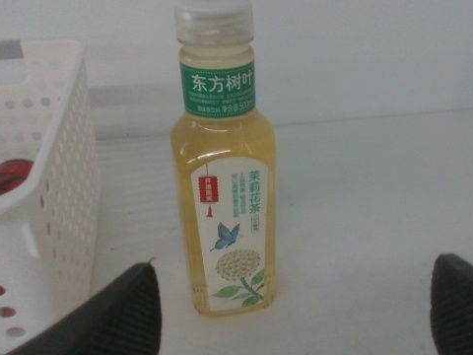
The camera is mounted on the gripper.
<question>How far should I advance the hand so its fingertips are level with the tea bottle, in cm?</question>
<answer>12.9 centimeters</answer>
<question>How far should I advance the hand so its fingertips are level with the dustbin, in cm?</question>
<answer>10.9 centimeters</answer>
<question>In this picture, the dustbin is left of the gripper or right?</question>
<answer>Left</answer>
<question>left shift needed to align gripper with the tea bottle? True or false?</question>
<answer>True</answer>
